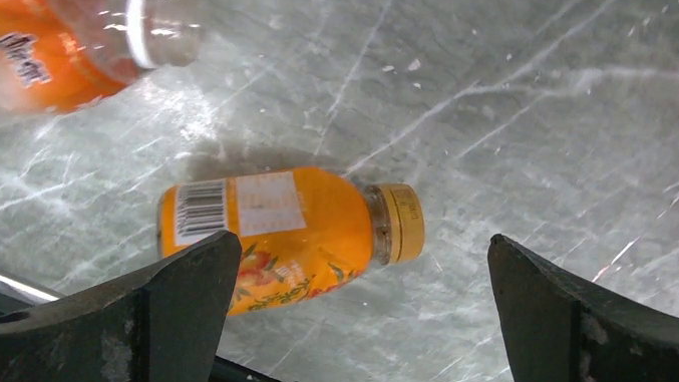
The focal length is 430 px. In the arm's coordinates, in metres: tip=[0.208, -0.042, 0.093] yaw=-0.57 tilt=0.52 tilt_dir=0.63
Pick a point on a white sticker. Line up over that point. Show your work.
White sticker: at (267, 195)
Going straight down, the gripper lands at: (342, 180)
Offset right in the picture: about -0.033 m
Offset up in the picture: about 0.000 m
Picture right, in the arm's axes = (cos(yaw), sin(yaw)) = (cos(-0.57), sin(-0.57)) = (0.842, -0.540)
Picture up, in the arm's axes = (-sin(yaw), cos(yaw)) = (0.540, 0.842)
Move = offset right * picture right + offset up * picture up = -0.033 * (0.842, -0.540) + 0.000 * (0.540, 0.842) = (-0.028, 0.018) m
Target = tip + move = (0.208, -0.042) + (-0.028, 0.018) = (0.180, -0.024) m
Distance to move = sqrt((-0.028)^2 + 0.018^2) = 0.033 m
Lined up already (within 0.02 m)? 0.033 >= 0.02, so no
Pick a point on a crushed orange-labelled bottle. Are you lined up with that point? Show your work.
Crushed orange-labelled bottle: at (314, 227)
Going straight down, the gripper lands at: (342, 180)
Offset right in the picture: about -0.014 m
Offset up in the picture: about -0.013 m
Picture right, in the arm's axes = (cos(yaw), sin(yaw)) = (cos(-0.57), sin(-0.57)) = (0.842, -0.540)
Picture up, in the arm's axes = (-sin(yaw), cos(yaw)) = (0.540, 0.842)
Move = offset right * picture right + offset up * picture up = -0.014 * (0.842, -0.540) + (-0.013) * (0.540, 0.842) = (-0.019, -0.003) m
Target = tip + move = (0.208, -0.042) + (-0.019, -0.003) = (0.189, -0.045) m
Distance to move = sqrt((-0.019)^2 + (-0.003)^2) = 0.019 m
Lined up (within 0.02 m)? 0.019 < 0.02, so yes
